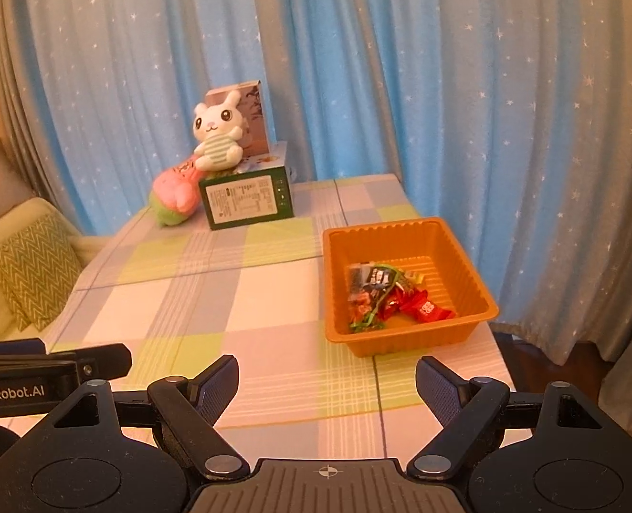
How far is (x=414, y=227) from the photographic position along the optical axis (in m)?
0.60

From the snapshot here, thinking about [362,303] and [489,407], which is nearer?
[489,407]

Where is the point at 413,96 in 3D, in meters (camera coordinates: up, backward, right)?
(0.446, -0.896, 0.265)

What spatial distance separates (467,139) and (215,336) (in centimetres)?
82.2

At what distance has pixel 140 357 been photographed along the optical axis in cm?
49.8

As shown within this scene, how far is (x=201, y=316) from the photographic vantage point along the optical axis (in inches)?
22.33

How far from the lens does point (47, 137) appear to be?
123.3cm

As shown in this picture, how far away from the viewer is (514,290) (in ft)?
3.86

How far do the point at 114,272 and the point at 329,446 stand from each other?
2.073 ft

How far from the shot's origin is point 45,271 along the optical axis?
3.793 feet

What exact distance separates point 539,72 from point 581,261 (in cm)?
62.9

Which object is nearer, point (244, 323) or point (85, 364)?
point (85, 364)

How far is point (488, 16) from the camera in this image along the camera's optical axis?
689 mm

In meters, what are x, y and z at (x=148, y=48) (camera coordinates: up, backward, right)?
(0.682, -0.930, -0.546)

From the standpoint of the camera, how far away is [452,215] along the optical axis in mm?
1069

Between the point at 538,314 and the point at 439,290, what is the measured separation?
0.94 metres

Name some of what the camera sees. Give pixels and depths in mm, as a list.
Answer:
- red packet (426, 306): 467 mm

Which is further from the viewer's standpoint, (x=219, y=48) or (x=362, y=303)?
(x=219, y=48)
